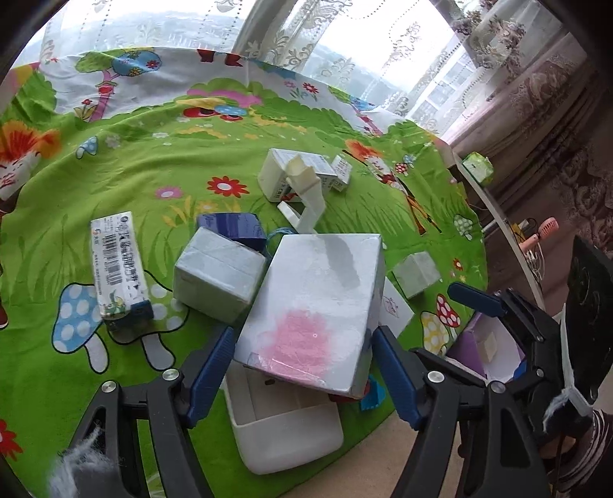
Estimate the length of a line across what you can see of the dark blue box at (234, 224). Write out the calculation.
True span ~ 4.7 cm
Endpoints: (206, 213), (266, 237)
Span in the image = sqrt((266 - 206)**2 + (237 - 213)**2) = 65 px
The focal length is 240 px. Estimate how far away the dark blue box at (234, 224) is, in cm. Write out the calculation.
Depth = focal length * true span / span in the image = 240 * 4.7 / 65 = 17.4 cm
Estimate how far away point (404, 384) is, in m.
0.07
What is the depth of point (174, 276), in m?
0.12
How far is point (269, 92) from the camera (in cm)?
38.5
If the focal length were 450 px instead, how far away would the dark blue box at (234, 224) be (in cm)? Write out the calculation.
Depth = focal length * true span / span in the image = 450 * 4.7 / 65 = 32.5 cm
